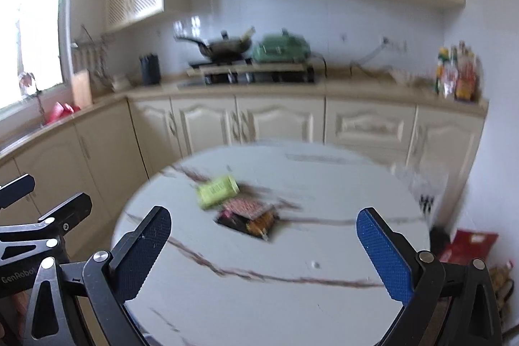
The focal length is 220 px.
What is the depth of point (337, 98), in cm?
84.9
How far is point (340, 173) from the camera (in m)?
0.451
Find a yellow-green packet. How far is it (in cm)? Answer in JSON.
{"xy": [219, 189], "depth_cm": 39.7}
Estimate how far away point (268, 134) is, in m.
1.019
